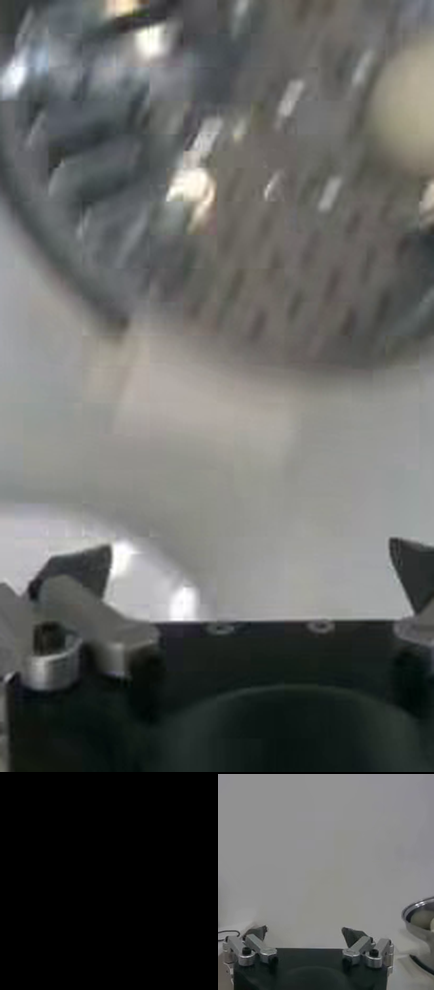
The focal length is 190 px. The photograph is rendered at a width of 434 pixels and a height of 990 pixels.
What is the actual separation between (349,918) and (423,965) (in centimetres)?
35.2

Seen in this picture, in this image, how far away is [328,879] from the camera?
69.9cm

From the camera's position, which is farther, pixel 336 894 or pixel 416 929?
pixel 336 894

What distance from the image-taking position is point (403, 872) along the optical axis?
26.98 inches

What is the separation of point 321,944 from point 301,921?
11.0 cm

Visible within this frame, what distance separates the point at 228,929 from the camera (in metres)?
0.654

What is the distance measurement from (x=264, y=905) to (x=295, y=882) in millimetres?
150

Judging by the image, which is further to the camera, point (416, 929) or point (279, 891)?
point (279, 891)

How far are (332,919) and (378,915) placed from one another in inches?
6.25

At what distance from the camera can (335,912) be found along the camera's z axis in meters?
0.702

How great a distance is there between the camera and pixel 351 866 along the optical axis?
0.694m

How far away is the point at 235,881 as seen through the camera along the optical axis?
28.18 inches

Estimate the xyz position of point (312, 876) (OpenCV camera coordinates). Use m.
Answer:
(-0.050, -0.020, 0.701)

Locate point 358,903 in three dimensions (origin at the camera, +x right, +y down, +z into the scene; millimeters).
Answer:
(109, 75, 698)

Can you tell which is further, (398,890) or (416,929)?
(398,890)

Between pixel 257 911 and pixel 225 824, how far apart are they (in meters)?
0.365

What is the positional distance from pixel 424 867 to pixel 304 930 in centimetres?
45.7

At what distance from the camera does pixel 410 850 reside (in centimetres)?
68.1

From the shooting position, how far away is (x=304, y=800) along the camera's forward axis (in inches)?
27.27

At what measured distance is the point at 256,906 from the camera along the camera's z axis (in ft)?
2.344

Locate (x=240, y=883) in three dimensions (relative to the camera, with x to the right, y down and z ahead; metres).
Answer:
(-0.333, 0.006, 0.715)
